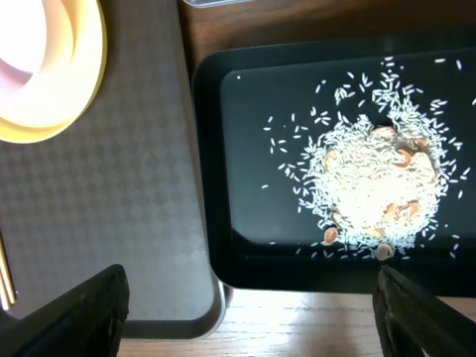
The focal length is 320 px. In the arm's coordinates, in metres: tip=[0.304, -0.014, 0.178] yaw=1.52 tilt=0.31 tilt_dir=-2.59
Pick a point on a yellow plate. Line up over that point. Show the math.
Yellow plate: at (83, 79)
Where the gripper would land: (287, 180)
Offset right in the picture ≈ -0.185 m
Offset up in the picture ≈ 0.087 m
Picture right, in the arm's axes = (cos(yaw), sin(yaw)) = (cos(1.52), sin(1.52)) = (0.051, 0.999)
Picture up, in the arm's axes = (-sin(yaw), cos(yaw)) = (-0.999, 0.051)
Move = offset right × picture right + offset up × picture up = -0.185 × (0.051, 0.999) + 0.087 × (-0.999, 0.051) = (-0.096, -0.180) m
Goal = tip + move = (0.304, -0.014) + (-0.096, -0.180) = (0.208, -0.194) m
Length of the move = √((-0.096)² + (-0.180)²) = 0.204 m
Already lined up (within 0.02 m)? 0.204 ≥ 0.02, so no
